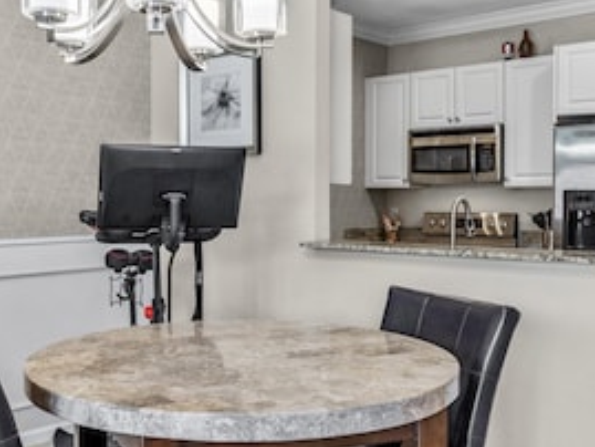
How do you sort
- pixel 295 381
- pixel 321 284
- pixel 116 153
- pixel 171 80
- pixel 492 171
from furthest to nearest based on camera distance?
pixel 492 171, pixel 171 80, pixel 321 284, pixel 116 153, pixel 295 381

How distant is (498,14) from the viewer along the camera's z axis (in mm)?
5569

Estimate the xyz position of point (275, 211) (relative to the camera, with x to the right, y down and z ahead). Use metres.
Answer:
(-0.11, -0.06, 3.76)

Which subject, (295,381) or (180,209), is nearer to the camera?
(295,381)

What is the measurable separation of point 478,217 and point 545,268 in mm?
2814

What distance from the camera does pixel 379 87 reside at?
596 centimetres

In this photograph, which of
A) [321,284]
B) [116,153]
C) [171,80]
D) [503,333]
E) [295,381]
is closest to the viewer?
[295,381]

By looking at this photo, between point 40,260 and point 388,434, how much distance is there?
2585 mm

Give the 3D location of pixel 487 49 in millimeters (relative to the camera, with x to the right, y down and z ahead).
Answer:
(1317, -1220, 5739)

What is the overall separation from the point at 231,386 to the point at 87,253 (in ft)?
8.40

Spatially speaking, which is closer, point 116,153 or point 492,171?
point 116,153

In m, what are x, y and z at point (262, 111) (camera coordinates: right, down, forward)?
(-0.18, -0.54, 3.81)

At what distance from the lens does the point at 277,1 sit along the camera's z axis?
216cm

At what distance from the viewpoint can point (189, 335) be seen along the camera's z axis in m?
2.14

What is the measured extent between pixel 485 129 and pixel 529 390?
2.78m

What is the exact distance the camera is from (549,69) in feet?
17.1

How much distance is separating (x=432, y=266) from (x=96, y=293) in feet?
5.81

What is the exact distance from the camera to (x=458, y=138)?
555 cm

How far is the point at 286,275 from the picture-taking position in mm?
3686

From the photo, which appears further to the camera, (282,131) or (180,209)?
(282,131)

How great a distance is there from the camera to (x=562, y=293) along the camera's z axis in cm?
292

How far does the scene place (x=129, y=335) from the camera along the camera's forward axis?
2.11m

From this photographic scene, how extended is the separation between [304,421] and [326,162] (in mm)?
2363
